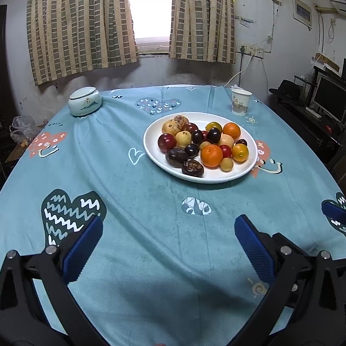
Measured from the camera, the farther of pixel <162, 208> and the paper cup seen at <240, 102> is the paper cup seen at <240, 102>.
Measured from the camera, the farther of the white plate seen at <241, 173> and the lidded ceramic jar seen at <85, 101> is the lidded ceramic jar.
Measured from the camera, the farther of pixel <101, 250> and pixel <163, 286> is pixel <101, 250>.
Measured from the camera, the farther of pixel <252, 251> and pixel <204, 54> is pixel <204, 54>.
Measured from the camera, the farther of pixel <238, 221> and pixel <80, 274> is pixel <80, 274>.
A string stretched from pixel <238, 221> to the white plate seen at <241, 173> would measure 18.6 centimetres.
